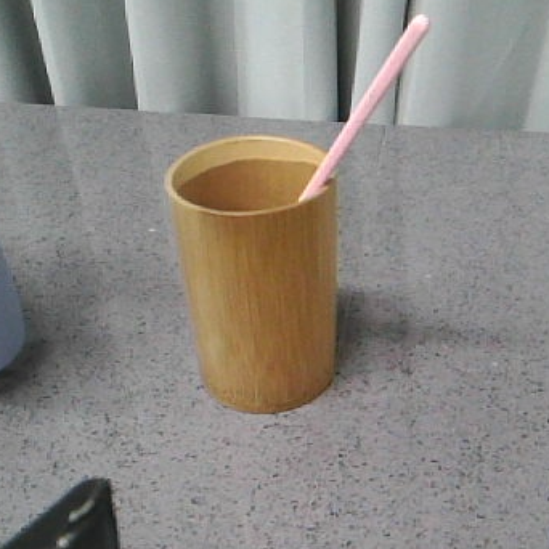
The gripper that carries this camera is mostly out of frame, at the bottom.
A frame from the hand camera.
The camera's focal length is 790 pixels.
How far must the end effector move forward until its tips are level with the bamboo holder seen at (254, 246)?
Approximately 9.8 in.

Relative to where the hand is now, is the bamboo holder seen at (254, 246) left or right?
Left, that's it.

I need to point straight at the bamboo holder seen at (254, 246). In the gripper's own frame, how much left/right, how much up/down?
It's 1.6 in left and 1.0 in down in the gripper's frame.

